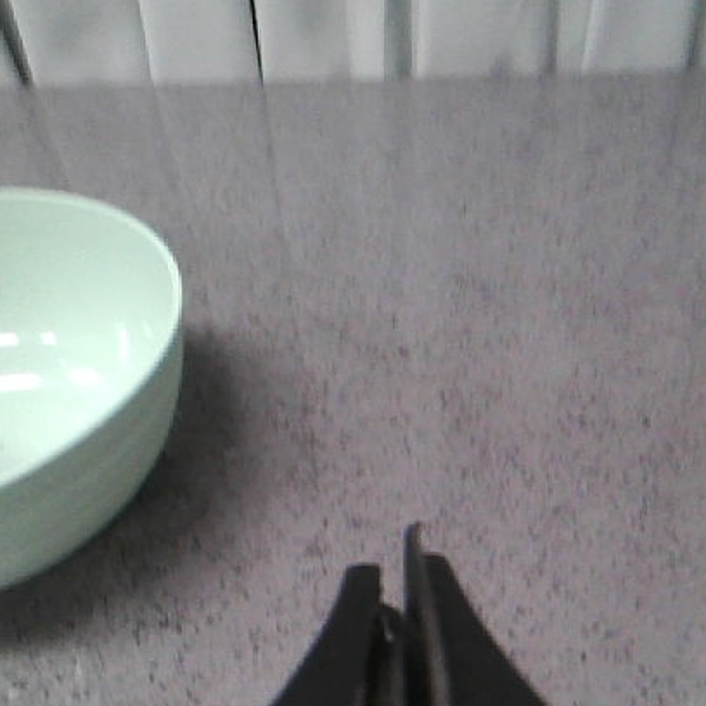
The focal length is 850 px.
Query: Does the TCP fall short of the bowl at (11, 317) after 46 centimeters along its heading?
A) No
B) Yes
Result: A
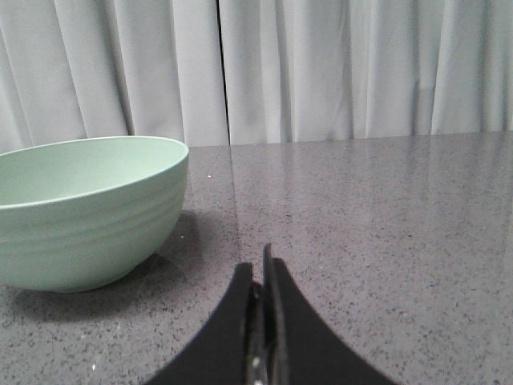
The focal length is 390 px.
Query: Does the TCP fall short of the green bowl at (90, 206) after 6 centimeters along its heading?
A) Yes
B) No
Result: A
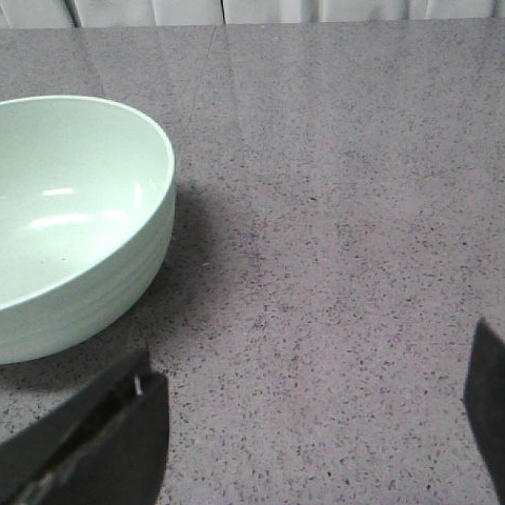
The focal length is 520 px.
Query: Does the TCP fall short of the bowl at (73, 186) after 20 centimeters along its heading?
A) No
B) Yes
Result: B
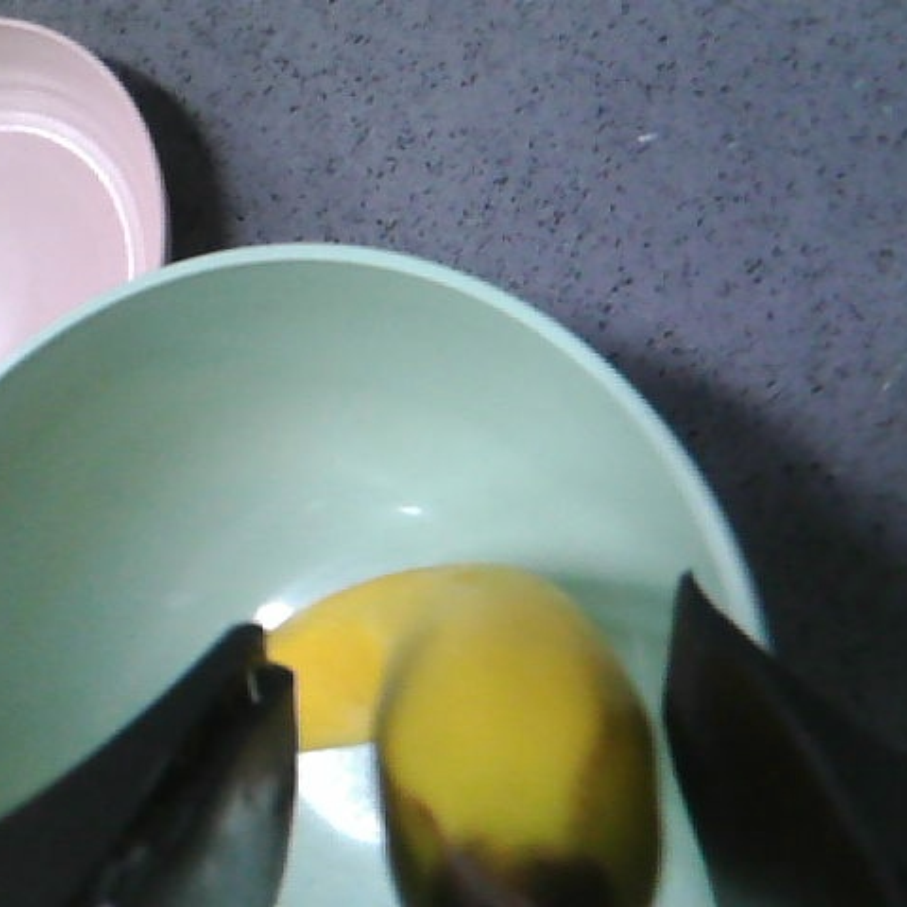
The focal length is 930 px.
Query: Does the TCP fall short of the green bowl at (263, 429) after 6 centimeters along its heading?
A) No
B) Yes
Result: B
